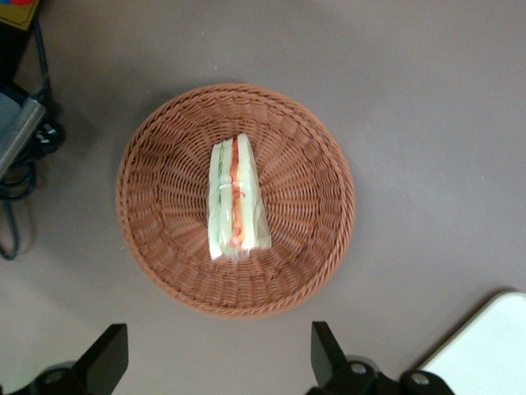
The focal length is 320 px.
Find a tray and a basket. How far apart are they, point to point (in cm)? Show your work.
Tray: at (486, 355), depth ~ 45.8 cm
Basket: at (164, 271), depth ~ 42.3 cm
Offset in the image plane ~ 47.0 cm
Depth offset = 45.8 - 42.3 = 3.5 cm
Total distance = sqrt(offset in the image plane**2 + depth offset**2) = sqrt(47.0**2 + 3.5**2) = 47.1 cm
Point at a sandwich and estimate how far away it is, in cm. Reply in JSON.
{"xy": [237, 199], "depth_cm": 35.6}
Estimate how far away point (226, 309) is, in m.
0.418
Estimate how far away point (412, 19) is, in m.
0.376
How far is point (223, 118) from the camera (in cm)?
40.4
